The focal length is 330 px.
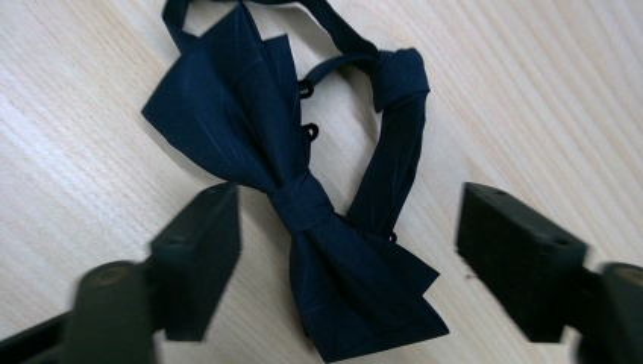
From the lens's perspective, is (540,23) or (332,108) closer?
(332,108)

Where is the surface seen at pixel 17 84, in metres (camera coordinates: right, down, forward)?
(-0.098, -0.031, 0.106)

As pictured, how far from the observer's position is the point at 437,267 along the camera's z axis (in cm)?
14.4

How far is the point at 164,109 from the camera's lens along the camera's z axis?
0.355 ft

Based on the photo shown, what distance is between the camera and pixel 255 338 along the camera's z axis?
126 millimetres

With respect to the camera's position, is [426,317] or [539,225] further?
[426,317]

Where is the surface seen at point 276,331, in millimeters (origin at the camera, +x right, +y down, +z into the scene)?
(-17, 58, 128)

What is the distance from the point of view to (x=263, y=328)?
127 mm

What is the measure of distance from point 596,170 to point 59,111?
0.761 ft

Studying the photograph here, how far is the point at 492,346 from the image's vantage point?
0.153m

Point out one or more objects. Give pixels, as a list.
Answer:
- dark navy bow tie (304, 205)

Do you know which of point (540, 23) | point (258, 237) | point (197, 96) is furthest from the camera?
point (540, 23)

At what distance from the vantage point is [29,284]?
0.355 ft

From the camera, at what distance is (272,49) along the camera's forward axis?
0.088 meters

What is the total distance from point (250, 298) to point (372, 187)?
0.062 metres

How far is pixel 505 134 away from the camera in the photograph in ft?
0.492

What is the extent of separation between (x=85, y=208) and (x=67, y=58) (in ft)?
0.165

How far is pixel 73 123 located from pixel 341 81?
96 mm
